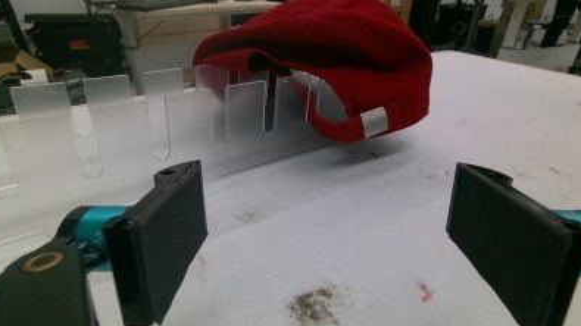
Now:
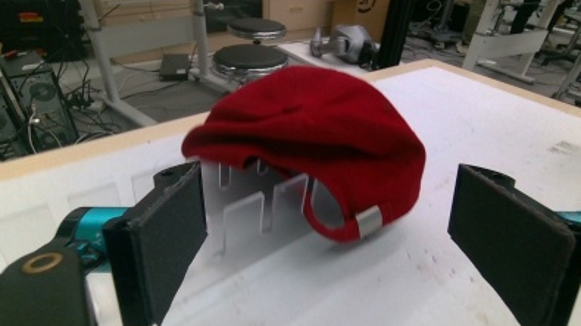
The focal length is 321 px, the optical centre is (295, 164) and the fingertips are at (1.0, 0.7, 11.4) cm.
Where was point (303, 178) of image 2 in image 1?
[307, 80]
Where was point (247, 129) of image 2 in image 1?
[254, 32]
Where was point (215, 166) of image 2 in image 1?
[224, 72]
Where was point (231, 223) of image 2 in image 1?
[234, 121]
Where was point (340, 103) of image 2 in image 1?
[346, 8]
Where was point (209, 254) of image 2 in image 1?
[212, 149]
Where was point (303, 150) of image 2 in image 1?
[308, 53]
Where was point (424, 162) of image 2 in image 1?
[431, 70]
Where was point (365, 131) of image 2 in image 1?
[369, 31]
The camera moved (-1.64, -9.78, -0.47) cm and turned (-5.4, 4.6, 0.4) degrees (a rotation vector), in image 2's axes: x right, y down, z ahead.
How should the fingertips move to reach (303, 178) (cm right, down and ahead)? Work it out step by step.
Same point in image 1: (307, 80)
Lens distortion: small
Without the rotation = (307, 80) rotated by (5.4, -4.6, -0.4) degrees = (280, 47)
Shift in y = 47 - 178 = -131 px
Pixels from centre = 47 - 164 = -117 px
Depth = (focal length * move down - pixels from centre * move ahead) / shift = (321 * (-9.78) - (-117) * (-0.47)) / (-131) = (-3139.38 - 54.99) / (-131) = -3194.37 / (-131) = 24.4 cm
Right of the camera = (x - centre x) * depth / focal length = (303 - 295) * 24.4 / 321 = 0.6 cm
Down from the camera = (y - centre y) * depth / focal length = (178 - 164) * 24.4 / 321 = 1.1 cm
From the fingertips = (right, down, depth) - fingertips = (0.6, 1.1, 24.4) - (1.0, 0.7, 11.4) = (-0.4, 0.4, 13.0) cm
Between the fingers? no
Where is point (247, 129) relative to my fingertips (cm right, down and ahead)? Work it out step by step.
Same point in image 1: (254, 32)
Lens distortion: small
Without the rotation = (254, 32) rotated by (5.4, -4.6, -0.4) degrees = (224, -7)
Shift in y = -7 - 129 = -136 px
Pixels from centre = -7 - 164 = -171 px
Depth = (focal length * move down - pixels from centre * move ahead) / shift = (321 * (-9.78) - (-171) * (-0.47)) / (-136) = (-3139.38 - 80.37) / (-136) = -3219.75 / (-136) = 23.7 cm
Right of the camera = (x - centre x) * depth / focal length = (247 - 295) * 23.7 / 321 = -3.5 cm
Down from the camera = (y - centre y) * depth / focal length = (129 - 164) * 23.7 / 321 = -2.6 cm
From the fingertips = (right, down, depth) - fingertips = (-3.5, -2.6, 23.7) - (1.0, 0.7, 11.4) = (-4.5, -3.3, 12.3) cm
Between the fingers? no
